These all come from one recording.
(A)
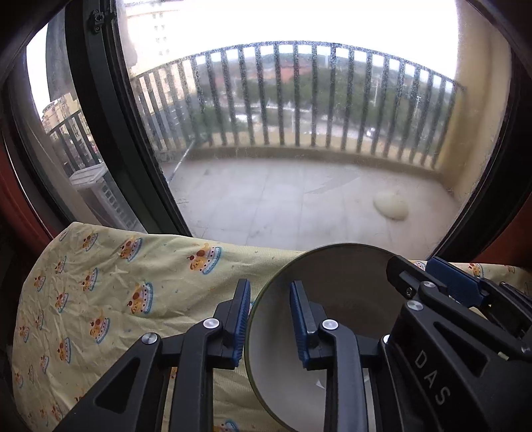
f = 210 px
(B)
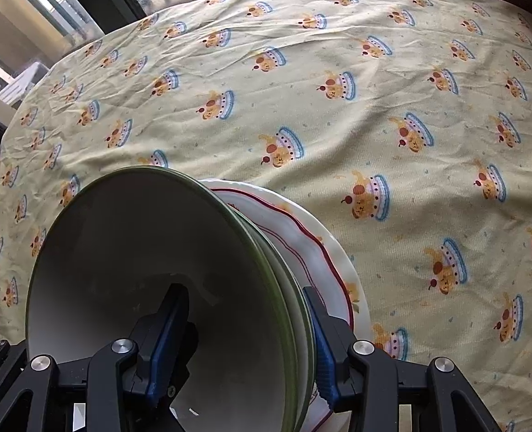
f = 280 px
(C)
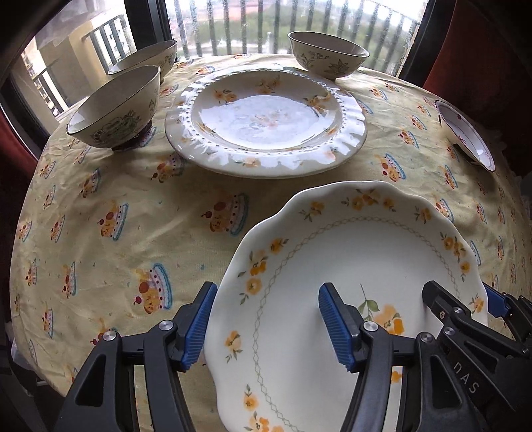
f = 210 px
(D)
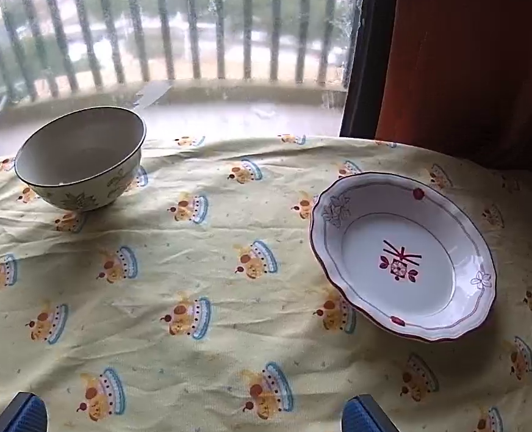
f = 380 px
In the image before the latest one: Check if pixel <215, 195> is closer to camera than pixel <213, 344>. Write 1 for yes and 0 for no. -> 0
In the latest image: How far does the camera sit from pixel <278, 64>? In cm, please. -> That's 57.3cm.
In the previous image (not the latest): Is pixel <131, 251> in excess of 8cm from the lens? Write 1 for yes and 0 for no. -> 1
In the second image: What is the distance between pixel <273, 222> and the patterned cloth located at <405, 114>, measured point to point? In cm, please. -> The distance is about 16.6cm.
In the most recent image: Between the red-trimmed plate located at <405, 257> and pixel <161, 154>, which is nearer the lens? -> It looks like the red-trimmed plate located at <405, 257> is nearer.
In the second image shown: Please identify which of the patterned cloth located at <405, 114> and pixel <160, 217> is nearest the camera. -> The nearer one is pixel <160, 217>.
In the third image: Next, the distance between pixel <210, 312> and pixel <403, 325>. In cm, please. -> Best guess: 13.5cm.
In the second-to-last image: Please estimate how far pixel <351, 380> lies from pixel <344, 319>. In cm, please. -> The distance is about 6.8cm.
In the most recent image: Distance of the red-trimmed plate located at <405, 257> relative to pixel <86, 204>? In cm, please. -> It comes to 28.8cm.
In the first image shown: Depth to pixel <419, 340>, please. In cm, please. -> The camera is 4.0cm from pixel <419, 340>.
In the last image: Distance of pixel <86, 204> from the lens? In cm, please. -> Looks like 30.2cm.
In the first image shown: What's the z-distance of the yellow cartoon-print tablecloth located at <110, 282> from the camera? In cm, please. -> I'd estimate 19.8cm.
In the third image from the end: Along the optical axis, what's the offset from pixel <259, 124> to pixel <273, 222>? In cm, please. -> My estimate is -8.5cm.
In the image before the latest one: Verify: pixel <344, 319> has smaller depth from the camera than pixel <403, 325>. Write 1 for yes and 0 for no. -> 1
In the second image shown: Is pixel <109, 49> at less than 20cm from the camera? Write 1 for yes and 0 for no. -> 0
